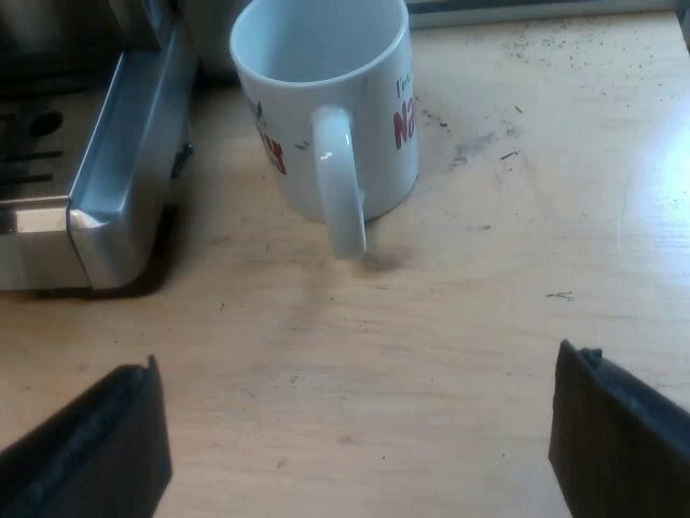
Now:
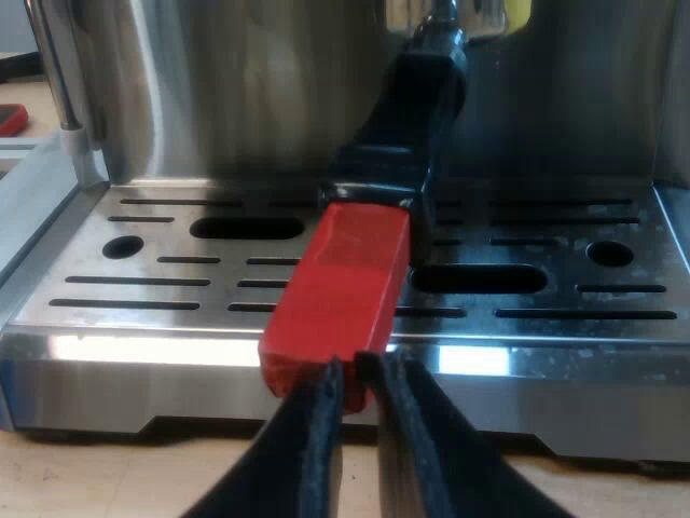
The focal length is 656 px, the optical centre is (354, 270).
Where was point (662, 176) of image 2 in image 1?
[131, 40]
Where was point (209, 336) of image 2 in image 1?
out of view
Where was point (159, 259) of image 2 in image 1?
out of view
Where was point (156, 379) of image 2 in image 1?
out of view
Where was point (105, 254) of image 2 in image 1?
out of view
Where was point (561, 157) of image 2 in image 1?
[42, 32]
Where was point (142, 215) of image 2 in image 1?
out of view
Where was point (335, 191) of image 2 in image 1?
out of view
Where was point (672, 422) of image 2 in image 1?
[48, 260]
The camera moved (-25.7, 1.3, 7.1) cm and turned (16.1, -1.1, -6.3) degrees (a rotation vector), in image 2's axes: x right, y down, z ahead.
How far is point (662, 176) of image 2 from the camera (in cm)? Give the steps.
Match in image 1: (131, 40)
Lens distortion: small
Corrected for the turn = (131, 40) rotated by (-16.1, 1.1, 6.3) degrees = (173, 213)
Shift in x = 173 − 662 = -489 px
Pixels from centre = 173 − 354 = -181 px
Depth = (focal length × move right − pixels from centre × move ahead) ÷ shift = (656 × (-25.7) − (-181) × 7.1) ÷ (-489) = (-16859.2 − (-1285.1)) ÷ (-489) = -15574.1 ÷ (-489) = 31.8 cm
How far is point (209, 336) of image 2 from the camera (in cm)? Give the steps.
Match in image 1: out of view, so can't triangulate
Depth ≈ 26.4 cm
